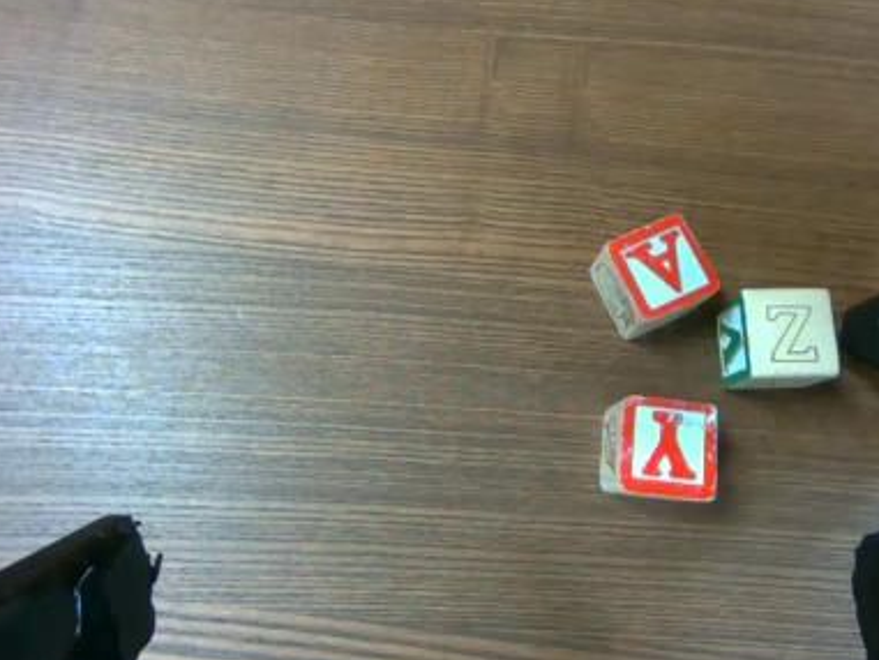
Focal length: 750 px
The lateral move that lines the hand up with the cube at column 658, row 453 is 4.3 cm right.
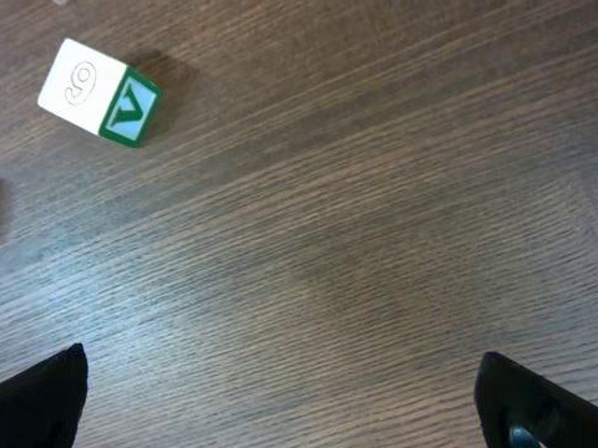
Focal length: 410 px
The lateral move that lines the hand up with the cube at column 99, row 93 is 7.0 cm left.
